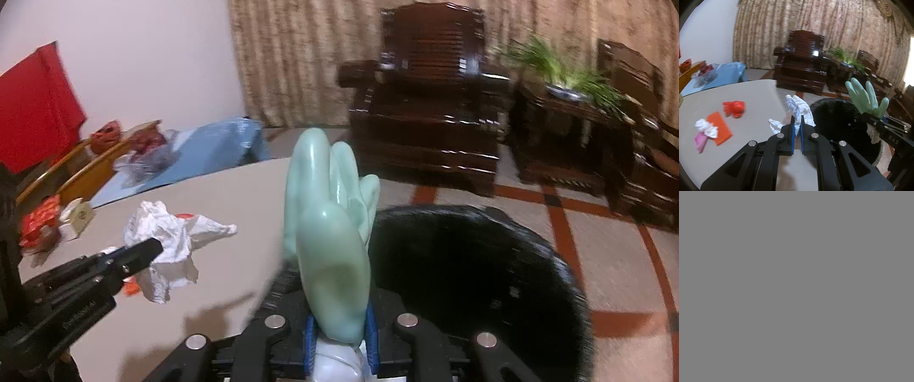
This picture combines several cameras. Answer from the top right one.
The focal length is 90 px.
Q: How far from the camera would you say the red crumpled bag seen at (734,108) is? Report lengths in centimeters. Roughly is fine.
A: 25 centimeters
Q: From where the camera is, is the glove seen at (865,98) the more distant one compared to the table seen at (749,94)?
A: no
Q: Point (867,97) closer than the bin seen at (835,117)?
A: yes
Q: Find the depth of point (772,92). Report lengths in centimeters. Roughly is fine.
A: 42 centimeters
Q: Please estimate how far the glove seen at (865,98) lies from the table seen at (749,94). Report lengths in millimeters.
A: 423 millimeters
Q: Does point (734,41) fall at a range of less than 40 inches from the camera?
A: no
